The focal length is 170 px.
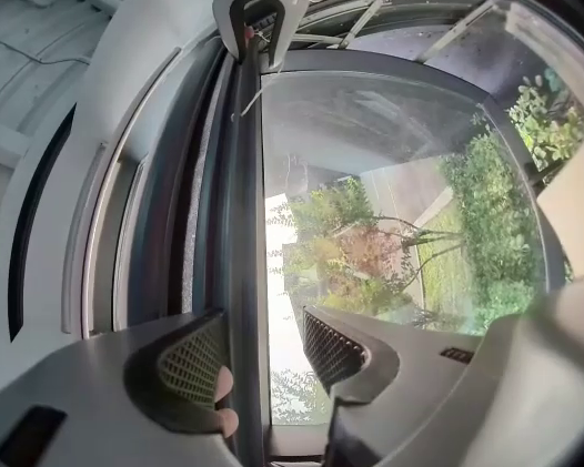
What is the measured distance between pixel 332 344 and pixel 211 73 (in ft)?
1.073

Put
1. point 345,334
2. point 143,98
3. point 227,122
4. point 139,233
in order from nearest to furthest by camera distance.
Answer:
point 345,334, point 139,233, point 227,122, point 143,98

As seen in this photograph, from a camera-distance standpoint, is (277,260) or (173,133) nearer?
(173,133)

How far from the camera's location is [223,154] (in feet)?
0.378

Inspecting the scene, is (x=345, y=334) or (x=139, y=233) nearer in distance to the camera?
(x=345, y=334)

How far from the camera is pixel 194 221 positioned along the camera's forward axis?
115mm

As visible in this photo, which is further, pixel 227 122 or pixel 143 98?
pixel 143 98

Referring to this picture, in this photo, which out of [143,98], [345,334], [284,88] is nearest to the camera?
[345,334]

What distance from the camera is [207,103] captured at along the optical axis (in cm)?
15.4

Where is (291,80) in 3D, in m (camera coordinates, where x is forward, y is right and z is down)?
(0.299, 0.008, -0.346)

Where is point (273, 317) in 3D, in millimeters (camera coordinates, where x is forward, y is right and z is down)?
(181, -19, 97)

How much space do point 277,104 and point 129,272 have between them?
1.135ft

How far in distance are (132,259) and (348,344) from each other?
147 millimetres

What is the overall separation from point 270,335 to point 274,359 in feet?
0.100

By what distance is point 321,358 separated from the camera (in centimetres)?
8.5

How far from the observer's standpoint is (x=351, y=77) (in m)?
0.320

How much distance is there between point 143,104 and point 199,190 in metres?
0.236

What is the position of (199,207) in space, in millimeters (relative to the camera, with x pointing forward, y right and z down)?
(116, -71, -19)

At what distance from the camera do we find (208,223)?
4.12 inches

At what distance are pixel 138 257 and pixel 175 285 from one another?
0.036 metres

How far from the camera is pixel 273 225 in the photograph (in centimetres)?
21.3

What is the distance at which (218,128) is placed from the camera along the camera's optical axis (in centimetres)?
11.9

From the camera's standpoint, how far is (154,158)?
0.375 ft
